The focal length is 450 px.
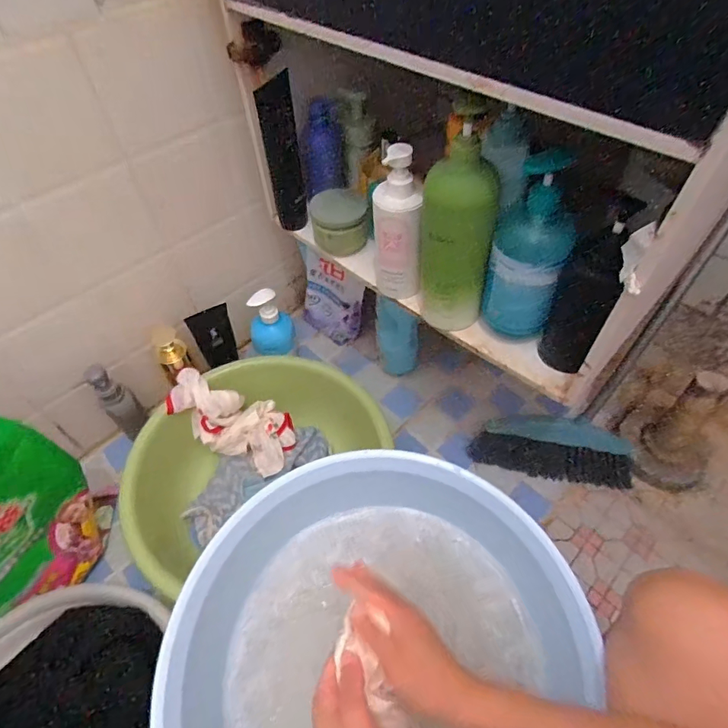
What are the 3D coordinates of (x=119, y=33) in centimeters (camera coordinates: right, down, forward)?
(-30.5, -41.3, 56.2)

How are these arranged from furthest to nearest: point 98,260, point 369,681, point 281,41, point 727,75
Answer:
point 98,260, point 281,41, point 369,681, point 727,75

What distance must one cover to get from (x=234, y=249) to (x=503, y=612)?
0.750m

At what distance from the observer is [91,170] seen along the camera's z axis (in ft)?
2.111

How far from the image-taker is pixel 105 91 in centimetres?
58.5

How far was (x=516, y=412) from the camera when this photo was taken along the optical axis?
881 millimetres

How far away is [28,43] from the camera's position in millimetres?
508

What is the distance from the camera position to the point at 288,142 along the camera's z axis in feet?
2.140

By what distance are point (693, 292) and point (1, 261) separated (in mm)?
1128

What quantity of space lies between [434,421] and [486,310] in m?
0.405

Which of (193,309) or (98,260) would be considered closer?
(98,260)

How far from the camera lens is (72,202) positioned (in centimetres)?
65.9

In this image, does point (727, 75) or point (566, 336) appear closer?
point (727, 75)

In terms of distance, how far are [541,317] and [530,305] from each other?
1.9cm

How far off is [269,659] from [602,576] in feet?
1.904

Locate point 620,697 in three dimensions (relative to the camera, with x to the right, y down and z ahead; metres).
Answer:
(0.205, 0.267, 0.360)

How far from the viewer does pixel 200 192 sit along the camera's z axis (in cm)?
76.8

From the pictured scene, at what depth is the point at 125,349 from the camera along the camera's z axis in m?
0.837

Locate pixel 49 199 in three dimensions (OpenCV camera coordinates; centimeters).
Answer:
(-44.6, -23.4, 63.8)

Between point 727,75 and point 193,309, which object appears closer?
point 727,75

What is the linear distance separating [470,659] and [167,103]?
2.687 ft

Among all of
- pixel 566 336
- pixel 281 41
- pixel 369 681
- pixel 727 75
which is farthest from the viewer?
pixel 281 41

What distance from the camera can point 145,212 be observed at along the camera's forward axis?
0.723 meters
